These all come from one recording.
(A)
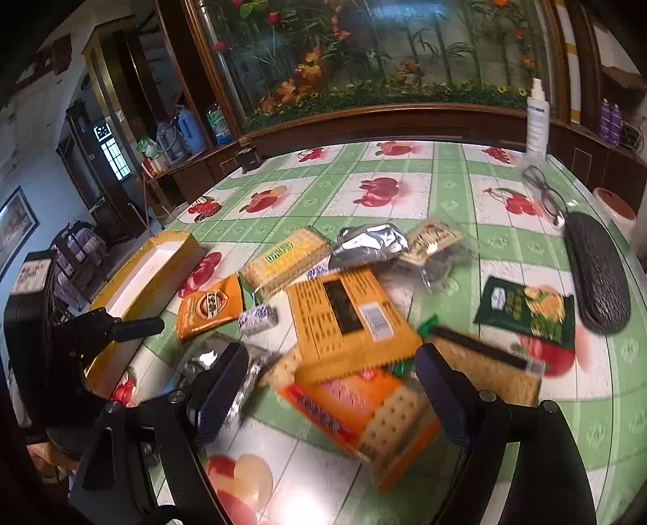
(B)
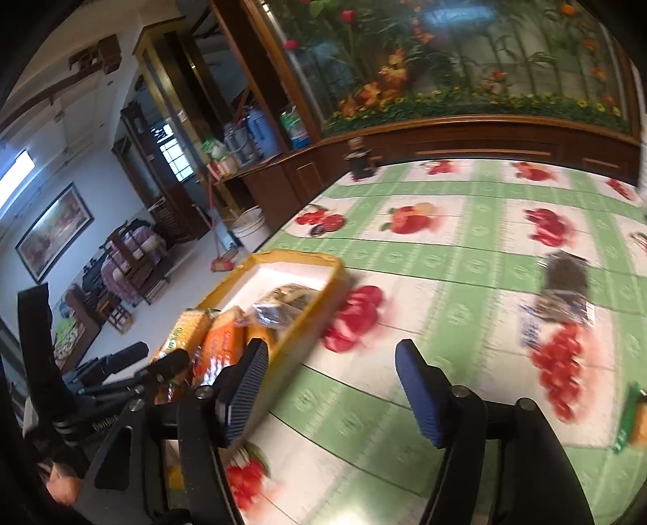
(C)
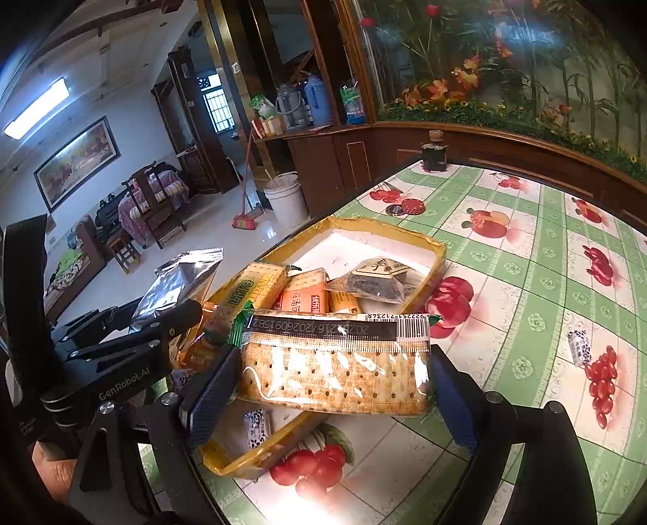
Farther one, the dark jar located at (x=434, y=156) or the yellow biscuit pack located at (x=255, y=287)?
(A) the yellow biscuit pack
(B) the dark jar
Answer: (B) the dark jar
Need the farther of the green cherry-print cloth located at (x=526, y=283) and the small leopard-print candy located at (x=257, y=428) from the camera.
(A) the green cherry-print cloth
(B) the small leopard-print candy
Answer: (A) the green cherry-print cloth
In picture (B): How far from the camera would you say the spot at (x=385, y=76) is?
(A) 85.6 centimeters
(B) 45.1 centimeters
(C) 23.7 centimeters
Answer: (A) 85.6 centimeters
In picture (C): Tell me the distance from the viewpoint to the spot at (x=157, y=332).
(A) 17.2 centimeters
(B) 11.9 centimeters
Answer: (B) 11.9 centimeters
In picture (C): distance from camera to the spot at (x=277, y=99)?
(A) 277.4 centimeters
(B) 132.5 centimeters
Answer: (B) 132.5 centimeters
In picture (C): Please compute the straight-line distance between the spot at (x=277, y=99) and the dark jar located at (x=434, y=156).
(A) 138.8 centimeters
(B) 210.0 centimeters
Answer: (A) 138.8 centimeters
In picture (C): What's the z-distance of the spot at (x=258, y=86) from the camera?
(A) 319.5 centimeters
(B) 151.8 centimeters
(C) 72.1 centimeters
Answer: (B) 151.8 centimeters
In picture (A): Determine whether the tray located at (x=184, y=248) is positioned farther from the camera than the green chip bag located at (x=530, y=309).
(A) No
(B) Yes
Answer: (B) Yes
